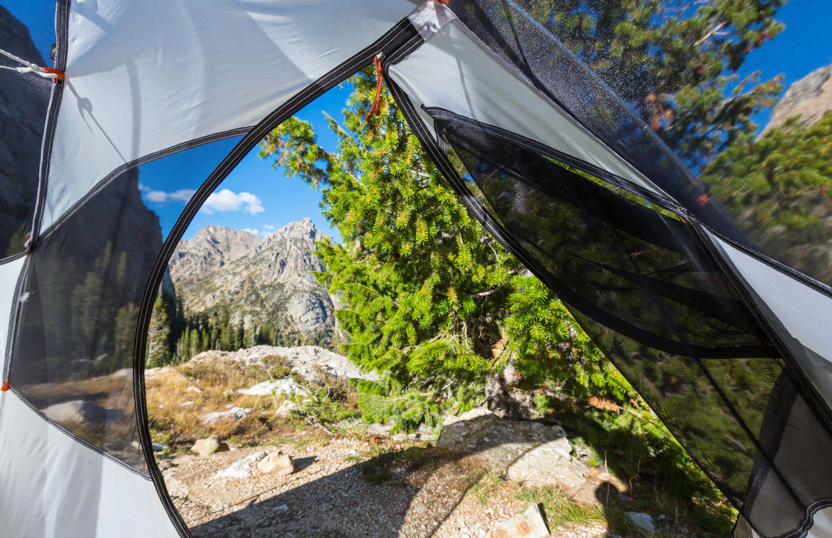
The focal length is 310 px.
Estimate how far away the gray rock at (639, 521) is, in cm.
237.5
